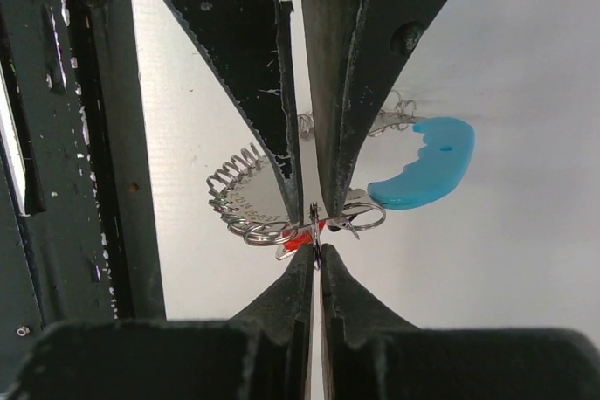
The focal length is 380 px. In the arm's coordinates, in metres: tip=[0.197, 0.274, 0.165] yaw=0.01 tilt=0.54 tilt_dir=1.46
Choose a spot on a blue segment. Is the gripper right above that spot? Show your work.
Blue segment: pixel (430, 178)
Where the gripper would land: (303, 162)
Error right in the picture ≈ 0.054 m
Error up in the picture ≈ 0.021 m, after correcting for the viewing angle (in raw pixels, the point is below the landing spot)
Picture right, in the arm's axes = (cos(yaw), sin(yaw)) = (cos(0.01), sin(0.01)) = (1.000, 0.010)
Picture up, in the arm's axes = (-sin(yaw), cos(yaw)) = (-0.010, 1.000)
Move = error right × picture right + error up × picture up = 0.054 × (1.000, 0.010) + 0.021 × (-0.010, 1.000) = (0.054, 0.022) m
Goal = tip + move = (0.197, 0.274) + (0.054, 0.022) = (0.251, 0.296) m
Length of the move = √(0.054² + 0.022²) = 0.058 m
Lined up (within 0.02 m)? 0.058 ≥ 0.02, so no
